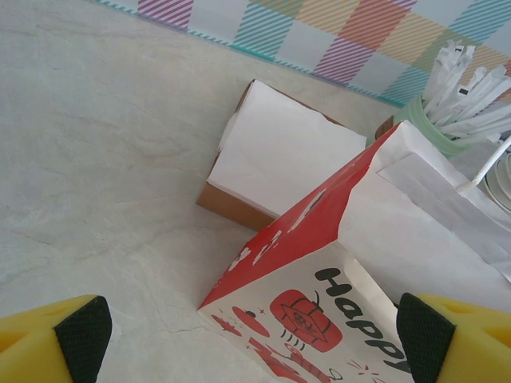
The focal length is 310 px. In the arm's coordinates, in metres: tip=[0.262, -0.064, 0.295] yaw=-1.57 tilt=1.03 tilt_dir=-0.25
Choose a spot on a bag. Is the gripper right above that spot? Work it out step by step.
Bag: pixel (319, 303)
Spot straight below the gripper: (148, 356)
Gap right in the image: about 0.060 m
Gap up in the image: about 0.016 m
Image right, in the arm's axes = (cos(yaw), sin(yaw)) = (cos(-1.57), sin(-1.57)) = (0.001, -1.000)
Image up, in the arm's axes = (-sin(yaw), cos(yaw)) = (1.000, 0.001)
Move = gap right * image right + gap up * image up = 0.060 * (0.001, -1.000) + 0.016 * (1.000, 0.001) = (0.016, -0.060) m
Goal = tip + move = (0.262, -0.064) + (0.016, -0.060) = (0.278, -0.124) m
Length of the move = sqrt(0.016^2 + (-0.060)^2) = 0.062 m
Lined up (within 0.02 m)? 0.062 >= 0.02, so no
